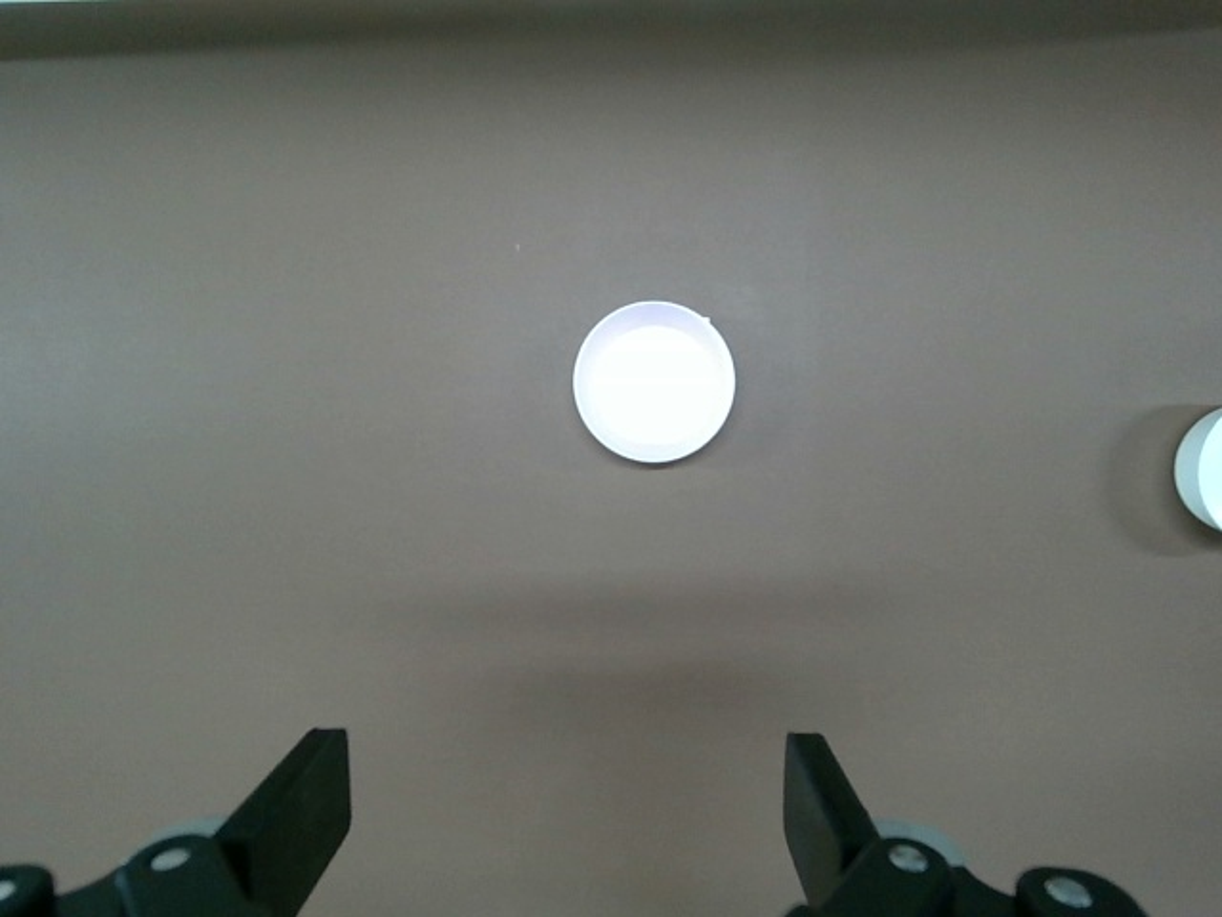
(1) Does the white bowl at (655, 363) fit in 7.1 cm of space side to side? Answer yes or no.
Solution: no
